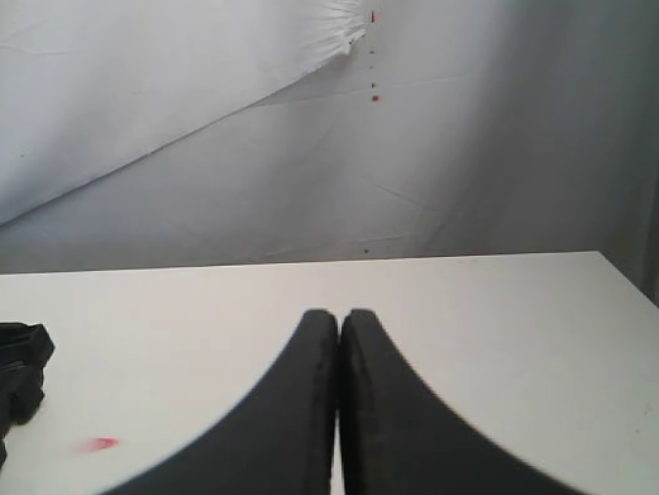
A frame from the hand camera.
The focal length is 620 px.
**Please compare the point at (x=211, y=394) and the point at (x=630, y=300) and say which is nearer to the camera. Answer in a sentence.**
Comparing the point at (x=211, y=394) and the point at (x=630, y=300), the smaller distance from the camera belongs to the point at (x=211, y=394).

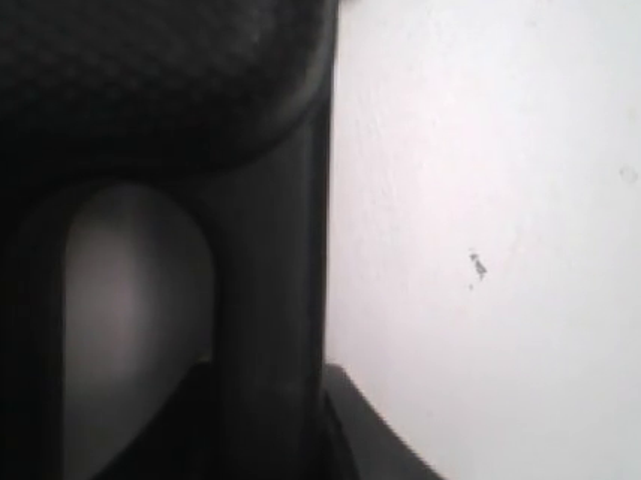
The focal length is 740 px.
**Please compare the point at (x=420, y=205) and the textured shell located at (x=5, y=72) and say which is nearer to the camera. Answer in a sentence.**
Comparing the point at (x=420, y=205) and the textured shell located at (x=5, y=72), the smaller distance from the camera belongs to the textured shell located at (x=5, y=72).

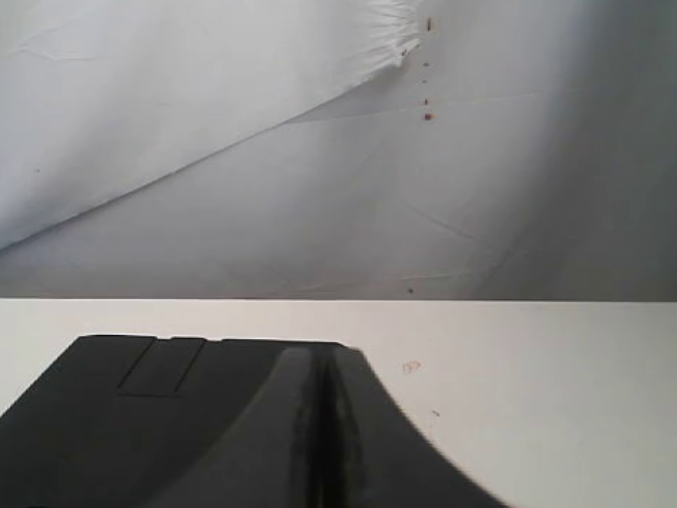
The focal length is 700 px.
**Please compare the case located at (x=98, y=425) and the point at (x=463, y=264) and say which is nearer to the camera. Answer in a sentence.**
Comparing the case located at (x=98, y=425) and the point at (x=463, y=264), the smaller distance from the camera belongs to the case located at (x=98, y=425).

